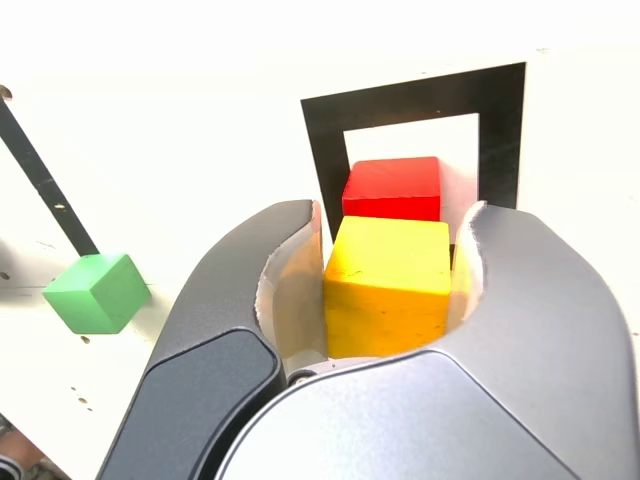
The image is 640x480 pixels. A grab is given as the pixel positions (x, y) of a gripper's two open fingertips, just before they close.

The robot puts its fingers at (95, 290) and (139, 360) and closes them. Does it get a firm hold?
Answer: No

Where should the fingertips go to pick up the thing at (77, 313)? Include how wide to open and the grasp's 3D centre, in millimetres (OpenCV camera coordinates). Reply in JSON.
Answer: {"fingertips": [[86, 237], [134, 322]], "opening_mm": 77, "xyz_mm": [-145, 31, 275]}

